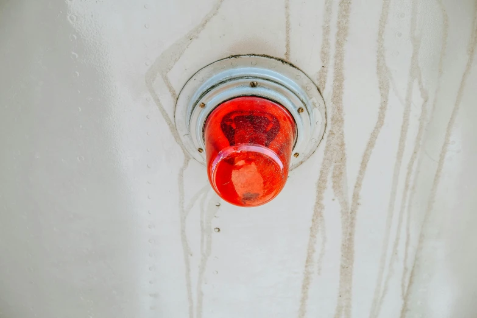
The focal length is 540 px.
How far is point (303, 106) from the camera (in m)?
0.655
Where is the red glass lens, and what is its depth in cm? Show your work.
Position in the image: (249, 150)
Edges: (243, 206), (254, 96)
Size in the image = sqrt((254 - 243)^2 + (206 - 96)^2) = 111 px
Real size: about 11.8 cm
Distance from the camera = focal length * real size / size in the image = 540 * 11.8 / 111 = 57.4 cm
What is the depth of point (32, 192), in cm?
73.2
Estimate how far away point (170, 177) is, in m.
0.717
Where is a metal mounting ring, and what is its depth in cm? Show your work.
Position in the image: (256, 85)
Edges: (178, 96), (323, 102)
Size in the image = sqrt((323 - 178)^2 + (102 - 96)^2) = 145 px
Real size: about 17.4 cm
Distance from the camera = focal length * real size / size in the image = 540 * 17.4 / 145 = 64.8 cm
